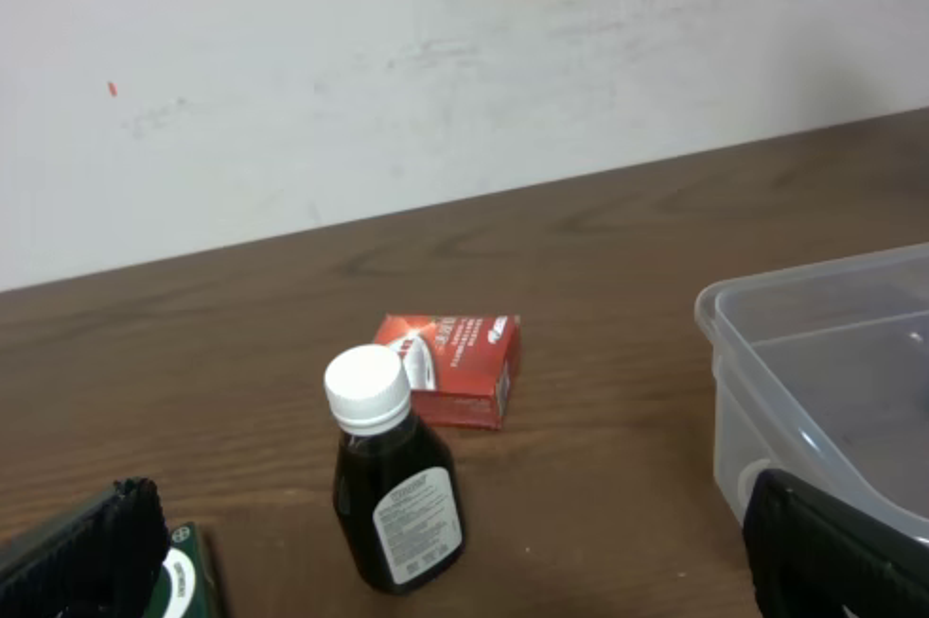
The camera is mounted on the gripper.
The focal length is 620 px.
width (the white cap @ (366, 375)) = 2.9 cm
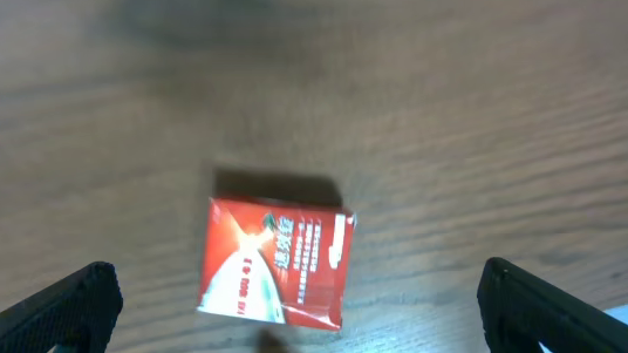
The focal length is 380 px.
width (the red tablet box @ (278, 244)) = 8.3 cm
